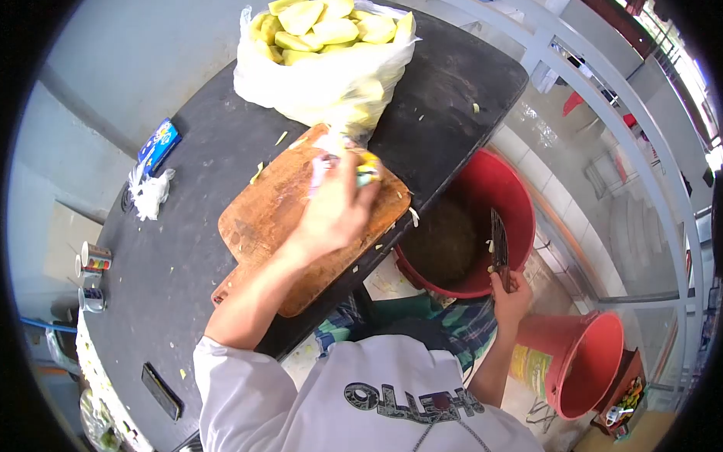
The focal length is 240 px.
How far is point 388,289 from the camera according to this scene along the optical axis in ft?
3.458

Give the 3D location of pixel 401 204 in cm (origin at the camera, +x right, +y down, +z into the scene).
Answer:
(6.4, -3.4, 36.9)

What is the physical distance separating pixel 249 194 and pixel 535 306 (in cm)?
144.3

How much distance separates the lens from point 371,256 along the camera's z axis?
381 mm

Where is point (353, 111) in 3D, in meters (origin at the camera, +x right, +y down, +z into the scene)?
(-0.015, -0.198, 0.376)

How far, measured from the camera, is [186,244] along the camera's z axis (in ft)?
1.320

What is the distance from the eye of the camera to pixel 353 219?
265mm

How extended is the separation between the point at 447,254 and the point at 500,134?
77.3cm

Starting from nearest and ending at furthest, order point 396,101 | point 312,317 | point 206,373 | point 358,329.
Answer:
point 206,373 → point 312,317 → point 396,101 → point 358,329

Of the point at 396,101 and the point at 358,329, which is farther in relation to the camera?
the point at 358,329

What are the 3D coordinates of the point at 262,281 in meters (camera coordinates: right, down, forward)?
(-0.118, 0.066, 0.260)

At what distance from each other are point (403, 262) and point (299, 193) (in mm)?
321

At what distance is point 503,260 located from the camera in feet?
1.327

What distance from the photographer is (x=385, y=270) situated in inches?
42.43

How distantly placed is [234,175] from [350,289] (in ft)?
1.095

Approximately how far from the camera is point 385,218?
14.35 inches

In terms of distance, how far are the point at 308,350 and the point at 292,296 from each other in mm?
851

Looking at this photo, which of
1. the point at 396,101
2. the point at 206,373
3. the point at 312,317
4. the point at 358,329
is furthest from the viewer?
the point at 358,329

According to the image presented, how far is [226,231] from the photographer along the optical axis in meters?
0.378

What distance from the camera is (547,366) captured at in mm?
549

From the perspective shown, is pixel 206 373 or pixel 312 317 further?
pixel 312 317

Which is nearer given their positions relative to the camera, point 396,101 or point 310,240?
point 310,240

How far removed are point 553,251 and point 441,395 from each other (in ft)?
3.845
